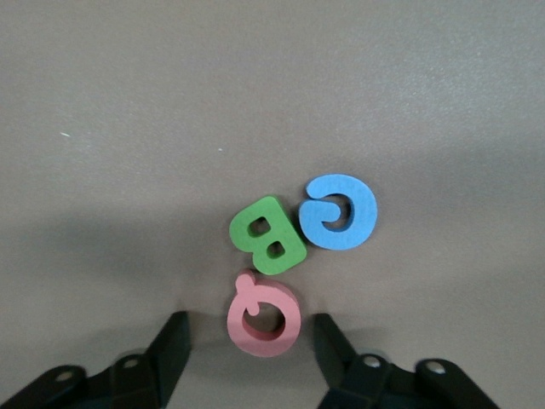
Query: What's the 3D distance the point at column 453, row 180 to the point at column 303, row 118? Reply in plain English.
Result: In the real scene, the point at column 453, row 180 and the point at column 303, row 118 are separated by 2.7 in, point to point.
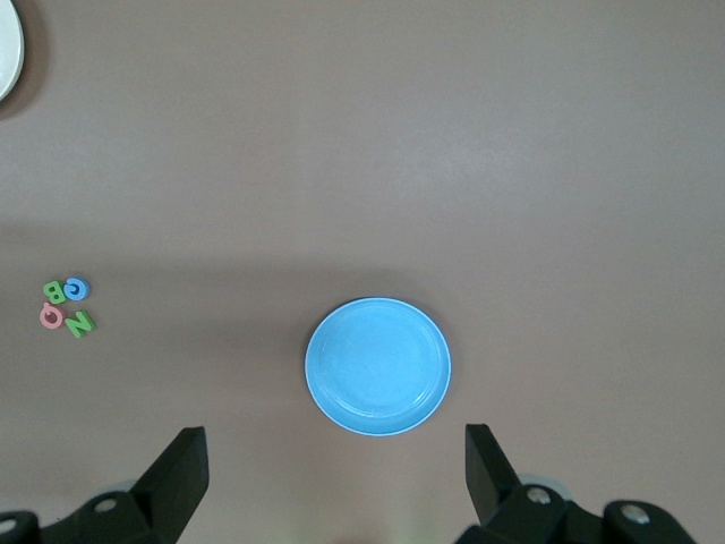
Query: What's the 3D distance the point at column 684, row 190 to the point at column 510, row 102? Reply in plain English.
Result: In the real scene, the point at column 684, row 190 and the point at column 510, row 102 are separated by 10.1 in, point to point.
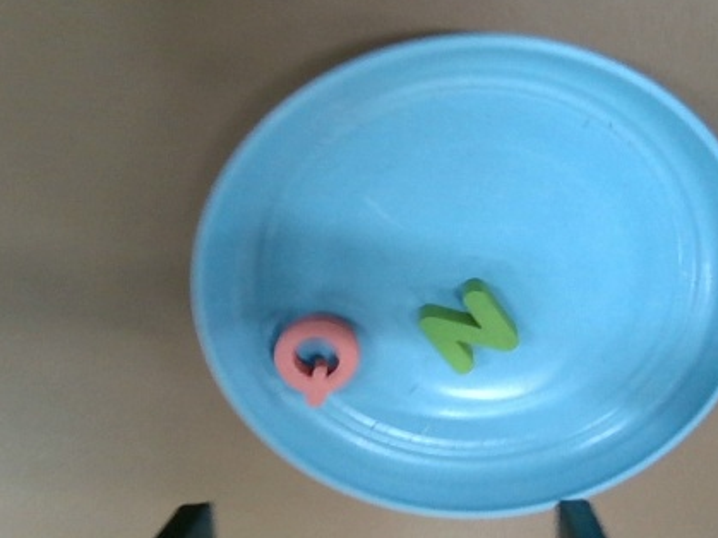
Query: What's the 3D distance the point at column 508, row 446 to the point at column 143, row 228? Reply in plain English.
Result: In the real scene, the point at column 508, row 446 and the point at column 143, row 228 are separated by 6.7 in, point to point.
